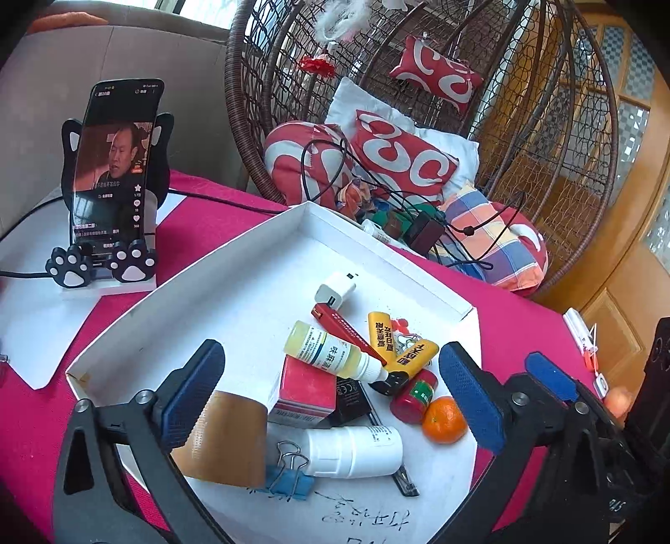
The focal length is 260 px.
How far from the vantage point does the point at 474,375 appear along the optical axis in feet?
0.264

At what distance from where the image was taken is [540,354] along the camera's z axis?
14.2 cm

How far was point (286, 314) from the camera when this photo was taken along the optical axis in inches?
8.74

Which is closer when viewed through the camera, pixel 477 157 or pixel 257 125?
pixel 257 125

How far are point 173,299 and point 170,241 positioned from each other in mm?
101

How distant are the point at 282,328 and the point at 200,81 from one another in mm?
598

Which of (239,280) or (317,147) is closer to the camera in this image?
(239,280)

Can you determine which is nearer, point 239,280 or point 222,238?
point 239,280

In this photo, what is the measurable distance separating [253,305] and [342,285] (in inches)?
3.23

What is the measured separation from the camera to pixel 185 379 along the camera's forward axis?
0.075 m

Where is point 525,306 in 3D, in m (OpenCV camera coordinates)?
(0.420, 0.070, 0.440)

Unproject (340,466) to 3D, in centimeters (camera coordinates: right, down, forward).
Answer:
(0.5, 10.9, 11.7)

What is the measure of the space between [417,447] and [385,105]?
0.927 metres

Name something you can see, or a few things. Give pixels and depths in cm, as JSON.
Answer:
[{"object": "red box", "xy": [303, 389], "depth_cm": 12.9}, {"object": "cat-paw stand", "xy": [132, 263], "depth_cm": 15.4}, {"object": "wicker hanging chair", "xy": [418, 104], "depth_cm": 77.8}, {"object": "yellow dropper bottle", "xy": [330, 354], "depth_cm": 13.3}, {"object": "white tray", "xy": [260, 260], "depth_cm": 25.4}, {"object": "white bottle", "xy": [351, 451], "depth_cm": 12.2}]

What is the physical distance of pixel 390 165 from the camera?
0.688 m

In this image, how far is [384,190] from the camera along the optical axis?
2.263 feet

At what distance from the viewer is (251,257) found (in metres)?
0.243

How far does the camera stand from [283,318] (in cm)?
21.7
